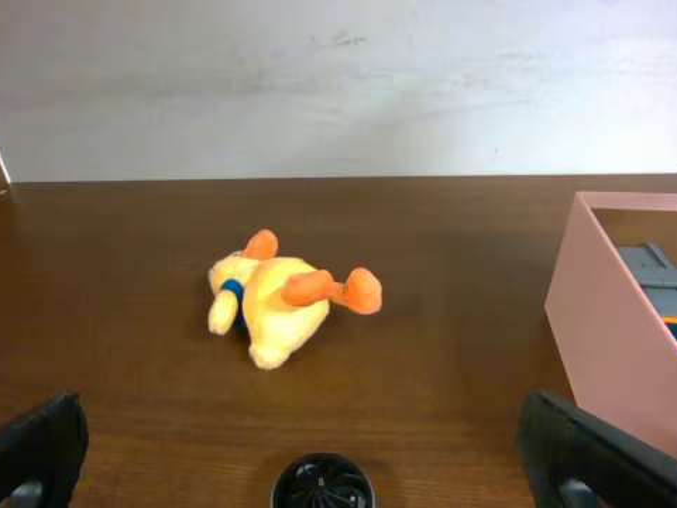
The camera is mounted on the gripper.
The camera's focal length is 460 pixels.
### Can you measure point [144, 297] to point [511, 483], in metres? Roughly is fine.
Straight line: 0.33 metres.

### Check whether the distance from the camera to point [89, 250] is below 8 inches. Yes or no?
no

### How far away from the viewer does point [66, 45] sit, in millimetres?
Point [66, 45] sits about 561 millimetres away.

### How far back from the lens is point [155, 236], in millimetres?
510 millimetres from the camera.

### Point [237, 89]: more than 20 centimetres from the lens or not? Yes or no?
yes

